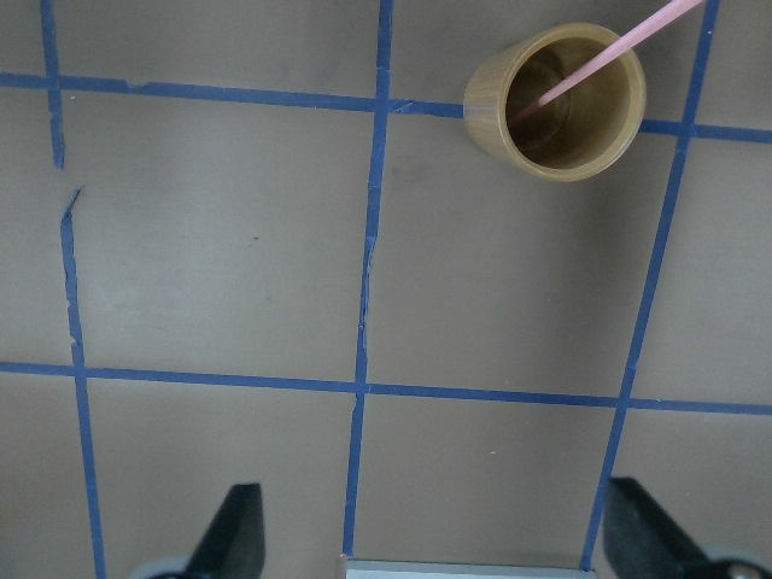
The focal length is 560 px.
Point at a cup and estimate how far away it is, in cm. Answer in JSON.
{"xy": [572, 139], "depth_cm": 38.5}
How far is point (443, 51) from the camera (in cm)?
41.3
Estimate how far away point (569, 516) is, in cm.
54.4
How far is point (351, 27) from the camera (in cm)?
40.7
